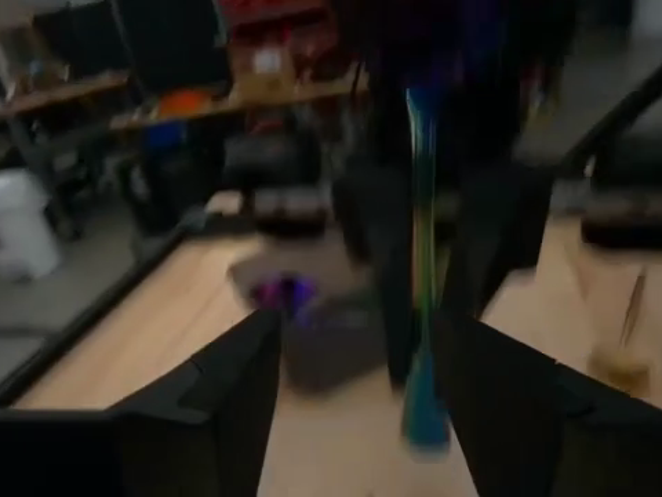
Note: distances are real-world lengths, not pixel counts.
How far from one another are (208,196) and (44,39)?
264.9 cm

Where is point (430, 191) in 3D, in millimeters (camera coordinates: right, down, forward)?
(35, -20, 158)

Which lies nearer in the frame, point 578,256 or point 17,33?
point 578,256

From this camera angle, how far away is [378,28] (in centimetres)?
16.1

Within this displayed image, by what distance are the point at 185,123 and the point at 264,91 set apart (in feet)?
2.576

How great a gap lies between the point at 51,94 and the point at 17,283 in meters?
1.435

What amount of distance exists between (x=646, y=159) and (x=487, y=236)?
62 mm

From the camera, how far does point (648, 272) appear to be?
0.430m

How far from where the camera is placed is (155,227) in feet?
10.084

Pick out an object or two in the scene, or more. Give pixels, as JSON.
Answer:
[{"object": "iridescent spoon", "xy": [422, 304]}]

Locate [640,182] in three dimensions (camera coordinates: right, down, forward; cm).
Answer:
(11.3, -2.4, 16.3)

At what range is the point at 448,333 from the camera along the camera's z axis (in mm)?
95

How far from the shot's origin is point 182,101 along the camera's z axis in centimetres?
295.5

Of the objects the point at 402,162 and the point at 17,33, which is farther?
the point at 17,33

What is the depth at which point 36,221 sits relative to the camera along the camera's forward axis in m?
2.855

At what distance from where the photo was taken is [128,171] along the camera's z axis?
293.1cm

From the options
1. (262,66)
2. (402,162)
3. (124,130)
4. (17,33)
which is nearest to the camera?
(402,162)

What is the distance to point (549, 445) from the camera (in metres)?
0.063
